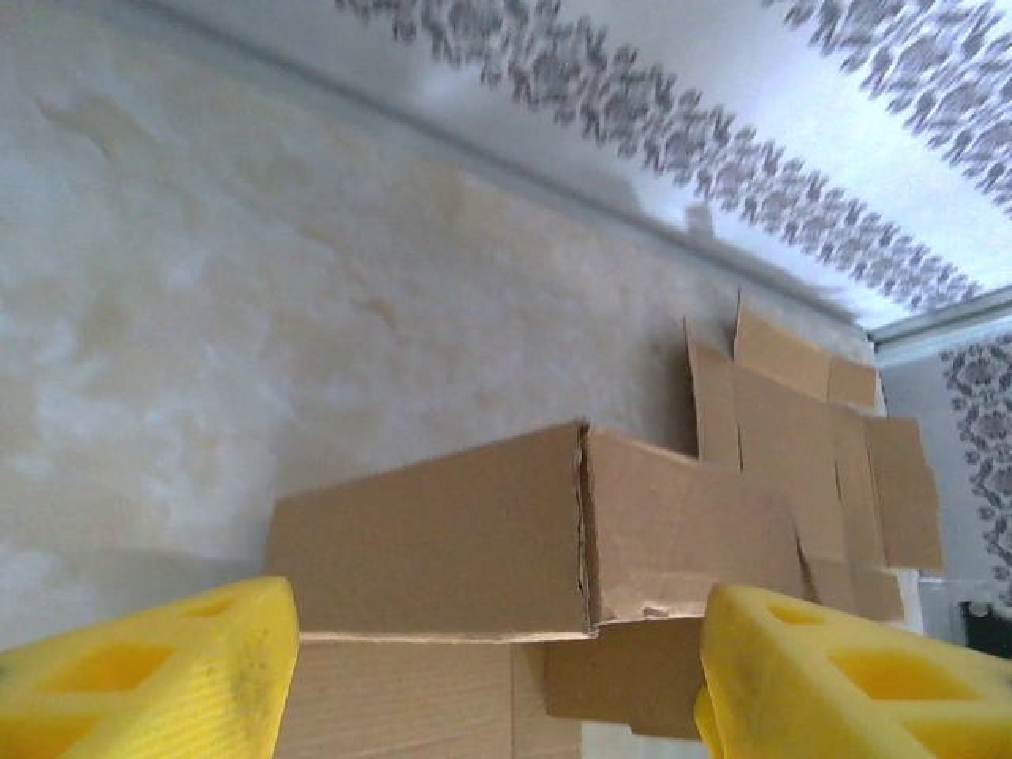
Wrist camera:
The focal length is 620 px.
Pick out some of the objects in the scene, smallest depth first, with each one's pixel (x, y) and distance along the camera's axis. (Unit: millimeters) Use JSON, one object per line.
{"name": "open cardboard box", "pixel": [570, 570], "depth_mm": 156}
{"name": "flattened cardboard box", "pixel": [571, 530], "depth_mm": 160}
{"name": "flattened cardboard box", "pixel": [347, 699], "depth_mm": 275}
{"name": "flattened cardboard box", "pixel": [783, 410], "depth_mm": 549}

